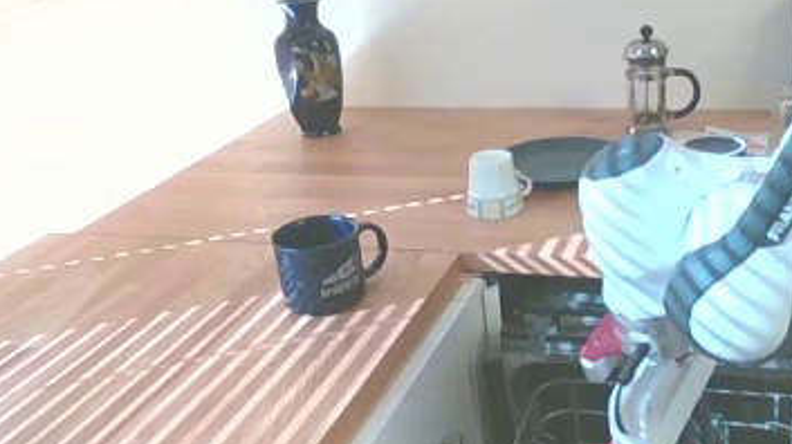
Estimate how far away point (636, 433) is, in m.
0.721
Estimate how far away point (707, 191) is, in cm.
67.4
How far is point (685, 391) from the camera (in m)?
0.774
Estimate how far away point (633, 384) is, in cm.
72.5
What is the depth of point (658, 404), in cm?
73.8
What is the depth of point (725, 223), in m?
0.618
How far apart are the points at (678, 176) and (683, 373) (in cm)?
19.6
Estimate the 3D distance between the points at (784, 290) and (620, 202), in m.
0.145
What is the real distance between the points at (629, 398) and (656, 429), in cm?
3.9
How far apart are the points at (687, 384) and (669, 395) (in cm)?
3.1
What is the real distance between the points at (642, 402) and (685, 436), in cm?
12.8
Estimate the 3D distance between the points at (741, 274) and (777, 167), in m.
0.074
